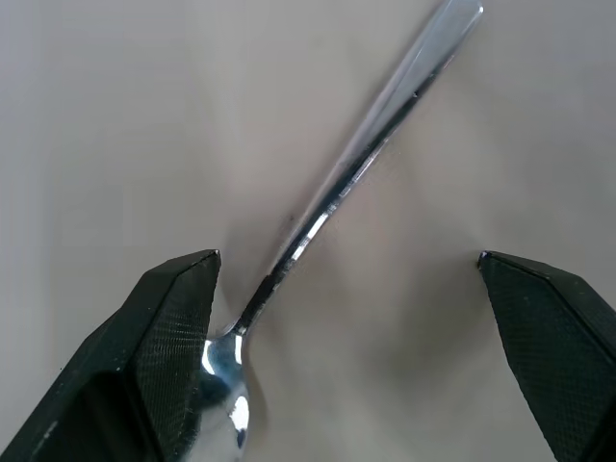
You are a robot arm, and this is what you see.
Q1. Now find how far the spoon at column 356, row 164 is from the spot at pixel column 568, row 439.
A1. The direct distance between the spot at pixel column 568, row 439 and the spoon at column 356, row 164 works out to 7.2 cm.

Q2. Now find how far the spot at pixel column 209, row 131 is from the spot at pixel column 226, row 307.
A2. The direct distance between the spot at pixel column 226, row 307 and the spot at pixel column 209, row 131 works out to 4.9 cm.

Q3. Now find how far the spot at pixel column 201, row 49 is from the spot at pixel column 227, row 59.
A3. The direct distance between the spot at pixel column 227, row 59 and the spot at pixel column 201, row 49 works out to 0.8 cm.

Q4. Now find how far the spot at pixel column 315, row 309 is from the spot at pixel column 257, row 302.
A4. The direct distance between the spot at pixel column 257, row 302 and the spot at pixel column 315, row 309 works out to 1.6 cm.

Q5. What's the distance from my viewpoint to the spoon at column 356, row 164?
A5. The camera is separated from the spoon at column 356, row 164 by 10.1 cm.

